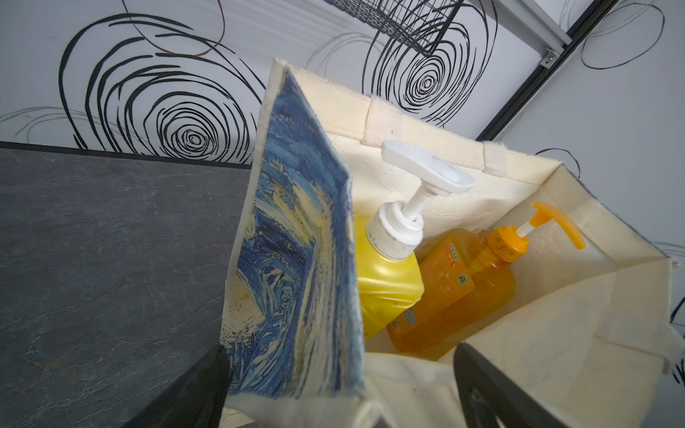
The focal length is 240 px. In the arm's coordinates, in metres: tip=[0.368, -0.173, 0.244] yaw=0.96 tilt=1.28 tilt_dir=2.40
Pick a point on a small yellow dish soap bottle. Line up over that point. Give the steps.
Small yellow dish soap bottle: at (389, 234)
Going straight down, the gripper lands at: (249, 427)
Gap right in the image ≈ 0.033 m
Gap up in the image ≈ 0.067 m
Image right, in the arm's axes = (cos(yaw), sin(yaw)) = (cos(0.96), sin(0.96)) = (0.574, 0.819)
Image up, in the arm's axes = (-sin(yaw), cos(yaw)) = (-0.819, 0.574)
Move = gap right × image right + gap up × image up = 0.033 × (0.574, 0.819) + 0.067 × (-0.819, 0.574) = (-0.036, 0.065) m
New position = tip + move = (0.368, -0.173) + (-0.036, 0.065) = (0.332, -0.108) m
Length of the move = √((-0.036)² + 0.065²) = 0.074 m
Lined up before the move (within 0.02 m)? 0.074 ≥ 0.02, so no
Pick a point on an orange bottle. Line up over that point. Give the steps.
Orange bottle: at (469, 281)
Going straight down, the gripper lands at: (249, 427)
Gap right in the image ≈ 0.186 m
Gap up in the image ≈ 0.108 m
Image right, in the arm's axes = (cos(yaw), sin(yaw)) = (cos(0.96), sin(0.96)) = (0.574, 0.819)
Image up, in the arm's axes = (-sin(yaw), cos(yaw)) = (-0.819, 0.574)
Move = gap right × image right + gap up × image up = 0.186 × (0.574, 0.819) + 0.108 × (-0.819, 0.574) = (0.018, 0.214) m
New position = tip + move = (0.368, -0.173) + (0.018, 0.214) = (0.386, 0.041) m
Length of the move = √(0.018² + 0.214²) = 0.215 m
Lined up before the move (within 0.02 m)? 0.215 ≥ 0.02, so no
